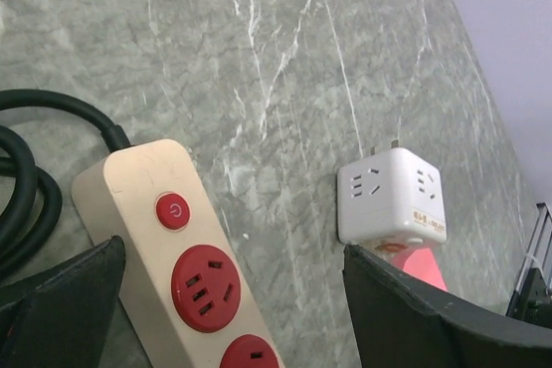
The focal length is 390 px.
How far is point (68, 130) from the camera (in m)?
0.17
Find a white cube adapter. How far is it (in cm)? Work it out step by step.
Location: (392, 198)
Edges: (336, 195), (442, 195)
Apparent size = 442 - 336 = 106 px
True size ≈ 7.2 cm
Distance = focal length × true size / apparent size = 390 × 7.2 / 106 = 26.5 cm
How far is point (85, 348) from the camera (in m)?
0.12
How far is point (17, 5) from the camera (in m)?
0.17
